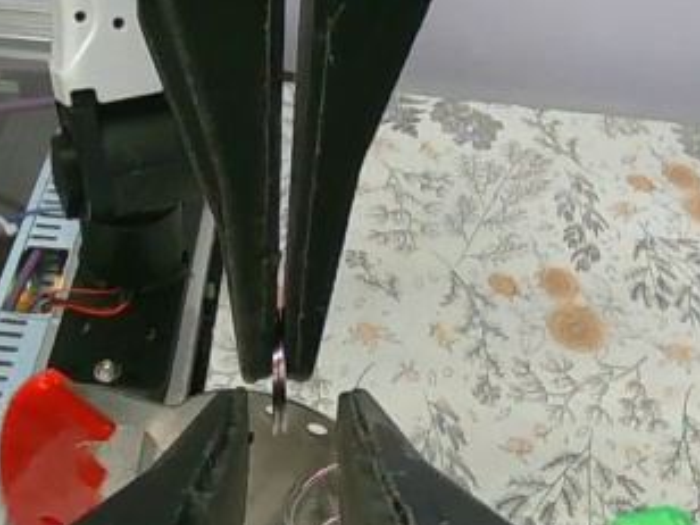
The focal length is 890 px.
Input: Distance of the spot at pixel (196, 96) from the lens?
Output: approx. 4.9 inches
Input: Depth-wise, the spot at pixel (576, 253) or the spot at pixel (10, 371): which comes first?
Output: the spot at pixel (10, 371)
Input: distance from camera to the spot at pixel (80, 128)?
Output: approx. 17.4 inches
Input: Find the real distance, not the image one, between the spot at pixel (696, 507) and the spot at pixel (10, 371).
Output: approx. 15.6 inches
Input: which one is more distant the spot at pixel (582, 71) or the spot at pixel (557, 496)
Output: the spot at pixel (582, 71)
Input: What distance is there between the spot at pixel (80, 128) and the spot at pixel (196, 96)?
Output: approx. 13.4 inches
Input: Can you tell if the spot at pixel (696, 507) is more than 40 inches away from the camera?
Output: no
